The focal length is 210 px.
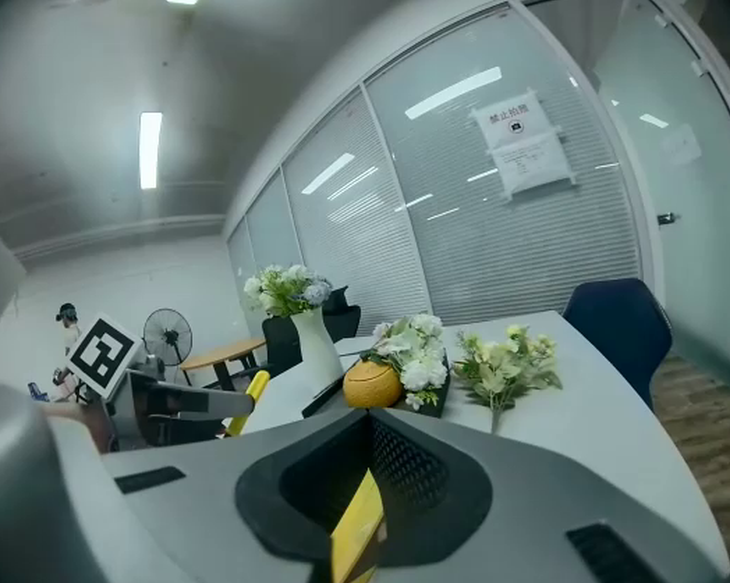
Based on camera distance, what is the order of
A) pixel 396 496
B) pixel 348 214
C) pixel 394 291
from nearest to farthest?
pixel 396 496 < pixel 394 291 < pixel 348 214

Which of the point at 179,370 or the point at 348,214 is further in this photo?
the point at 179,370

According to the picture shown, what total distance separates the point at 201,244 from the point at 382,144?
3657 mm

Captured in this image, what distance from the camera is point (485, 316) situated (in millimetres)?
1002

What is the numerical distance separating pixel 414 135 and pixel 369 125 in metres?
0.361

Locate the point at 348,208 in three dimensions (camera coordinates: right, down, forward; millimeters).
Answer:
(-115, -598, 1452)

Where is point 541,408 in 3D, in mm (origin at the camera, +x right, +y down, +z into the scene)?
(285, 185, 247)

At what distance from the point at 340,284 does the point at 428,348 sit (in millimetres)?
1350

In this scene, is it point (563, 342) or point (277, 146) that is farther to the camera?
point (277, 146)

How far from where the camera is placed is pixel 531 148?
70.0 centimetres

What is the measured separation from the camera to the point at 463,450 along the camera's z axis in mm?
56

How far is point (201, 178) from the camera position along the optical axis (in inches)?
107.16

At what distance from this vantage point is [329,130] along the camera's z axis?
1.440 meters

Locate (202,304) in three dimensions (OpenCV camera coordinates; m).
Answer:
(-2.734, 0.177, 3.043)

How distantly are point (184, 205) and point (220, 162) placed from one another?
101.1cm

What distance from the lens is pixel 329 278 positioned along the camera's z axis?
67.67 inches

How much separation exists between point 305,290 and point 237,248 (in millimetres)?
3350

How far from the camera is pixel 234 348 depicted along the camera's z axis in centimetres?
183.1

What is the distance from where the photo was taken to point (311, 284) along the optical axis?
0.458 metres

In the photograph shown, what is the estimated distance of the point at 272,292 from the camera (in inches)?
16.95

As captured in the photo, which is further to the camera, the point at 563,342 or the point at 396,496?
the point at 563,342

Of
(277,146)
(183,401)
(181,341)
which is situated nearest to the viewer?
(183,401)

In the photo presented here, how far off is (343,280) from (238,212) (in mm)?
2327
